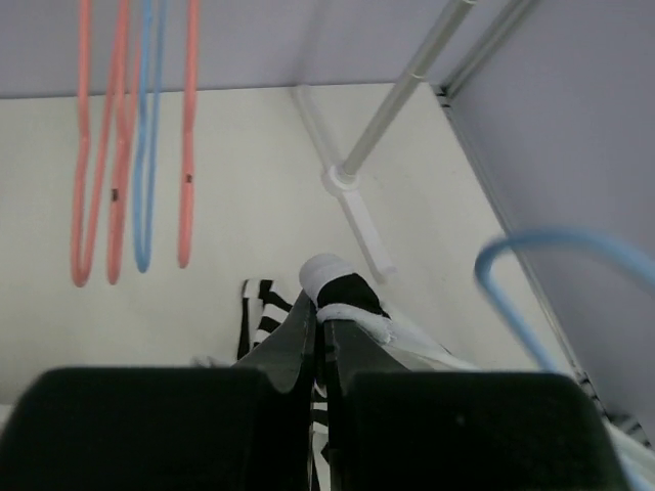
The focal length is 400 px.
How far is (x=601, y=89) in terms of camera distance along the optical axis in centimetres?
62.9

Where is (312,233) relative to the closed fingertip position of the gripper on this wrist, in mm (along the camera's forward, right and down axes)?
(467, -23, -43)

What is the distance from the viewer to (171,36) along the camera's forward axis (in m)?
0.536

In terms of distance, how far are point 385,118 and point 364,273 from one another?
23.5 cm

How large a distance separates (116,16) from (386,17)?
39.9cm

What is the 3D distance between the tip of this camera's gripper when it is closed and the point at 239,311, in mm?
408

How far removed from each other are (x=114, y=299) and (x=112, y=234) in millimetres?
84

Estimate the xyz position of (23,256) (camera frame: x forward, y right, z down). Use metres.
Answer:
(0.472, -0.367, 0.008)

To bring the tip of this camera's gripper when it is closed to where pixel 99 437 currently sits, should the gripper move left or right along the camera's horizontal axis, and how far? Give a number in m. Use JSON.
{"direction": "left", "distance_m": 0.016}

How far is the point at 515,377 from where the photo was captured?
0.035 m

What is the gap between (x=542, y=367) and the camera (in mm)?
633

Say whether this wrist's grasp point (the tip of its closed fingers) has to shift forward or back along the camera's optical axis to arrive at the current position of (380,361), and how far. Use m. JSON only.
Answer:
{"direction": "back", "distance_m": 0.066}

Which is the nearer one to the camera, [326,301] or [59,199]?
[326,301]

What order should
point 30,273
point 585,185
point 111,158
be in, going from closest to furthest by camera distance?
1. point 30,273
2. point 111,158
3. point 585,185

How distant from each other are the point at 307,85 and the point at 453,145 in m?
0.315

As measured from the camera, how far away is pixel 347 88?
2.492 feet

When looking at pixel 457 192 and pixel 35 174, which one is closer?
pixel 35 174

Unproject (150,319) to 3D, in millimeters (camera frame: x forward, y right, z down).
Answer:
(493, -221, 88)

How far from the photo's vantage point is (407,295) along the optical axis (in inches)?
24.88

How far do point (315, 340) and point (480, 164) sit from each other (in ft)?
2.706

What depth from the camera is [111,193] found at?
1.752 ft

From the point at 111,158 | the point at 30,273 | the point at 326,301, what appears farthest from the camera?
the point at 111,158

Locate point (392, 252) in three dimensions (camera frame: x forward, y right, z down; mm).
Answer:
(653, 104, 5)

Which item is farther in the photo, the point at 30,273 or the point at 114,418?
the point at 30,273

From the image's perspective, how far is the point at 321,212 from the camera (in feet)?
2.087

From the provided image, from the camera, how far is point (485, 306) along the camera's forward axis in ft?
2.219

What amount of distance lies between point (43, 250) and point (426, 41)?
50.3 centimetres
